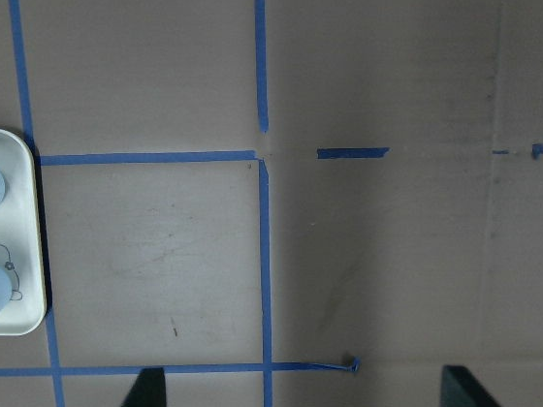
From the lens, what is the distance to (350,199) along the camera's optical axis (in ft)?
1.56

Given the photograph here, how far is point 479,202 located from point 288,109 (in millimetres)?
226

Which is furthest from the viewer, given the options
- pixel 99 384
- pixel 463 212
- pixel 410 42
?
pixel 99 384

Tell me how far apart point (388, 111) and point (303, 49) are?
0.351ft

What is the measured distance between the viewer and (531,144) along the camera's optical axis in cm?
46.6

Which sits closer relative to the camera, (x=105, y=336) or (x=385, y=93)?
(x=385, y=93)

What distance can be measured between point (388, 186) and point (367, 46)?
0.470ft

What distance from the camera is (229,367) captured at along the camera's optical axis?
51.1 centimetres

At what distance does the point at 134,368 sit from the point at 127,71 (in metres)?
0.33

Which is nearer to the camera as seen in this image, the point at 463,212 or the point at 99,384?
the point at 463,212

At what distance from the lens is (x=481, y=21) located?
444mm

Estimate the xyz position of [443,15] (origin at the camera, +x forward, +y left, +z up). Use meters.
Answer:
(0.443, -0.170, 0.185)

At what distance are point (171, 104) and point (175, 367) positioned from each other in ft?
0.96

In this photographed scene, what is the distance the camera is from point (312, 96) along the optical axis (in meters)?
0.46

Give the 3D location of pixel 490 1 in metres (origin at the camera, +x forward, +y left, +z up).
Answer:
(0.441, -0.215, 0.199)

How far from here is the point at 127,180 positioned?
47.2 centimetres

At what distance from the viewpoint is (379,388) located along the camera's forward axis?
1.691 ft

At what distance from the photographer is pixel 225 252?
0.49 metres

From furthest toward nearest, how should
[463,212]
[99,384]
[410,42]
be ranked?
1. [99,384]
2. [463,212]
3. [410,42]

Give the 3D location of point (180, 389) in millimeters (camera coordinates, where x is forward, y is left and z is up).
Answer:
(515, 105, -214)

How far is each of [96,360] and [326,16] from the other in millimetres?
448

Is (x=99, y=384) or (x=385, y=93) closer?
(x=385, y=93)

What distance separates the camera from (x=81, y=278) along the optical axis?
0.49 meters
